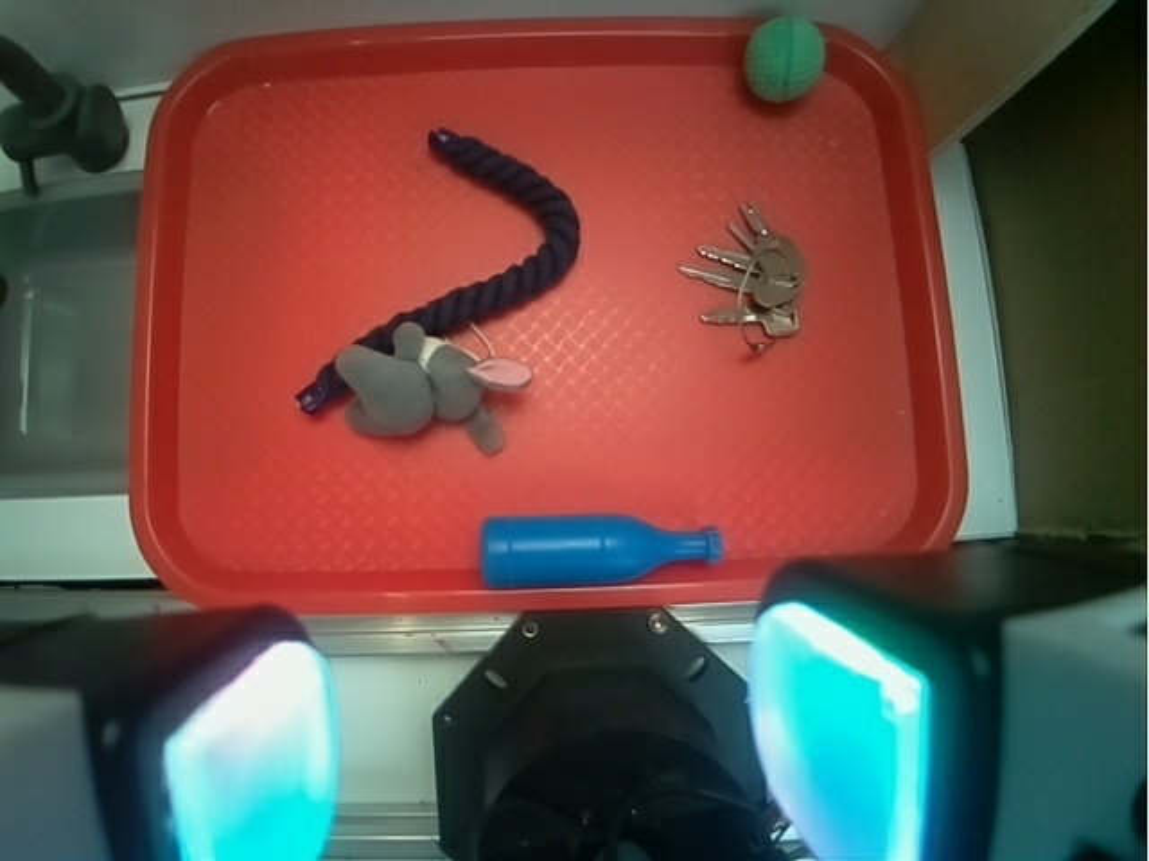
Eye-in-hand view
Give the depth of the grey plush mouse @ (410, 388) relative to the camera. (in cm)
around 27.7 centimeters

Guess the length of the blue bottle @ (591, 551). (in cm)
around 11.4 centimeters

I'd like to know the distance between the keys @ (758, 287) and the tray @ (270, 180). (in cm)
around 26.3 centimeters

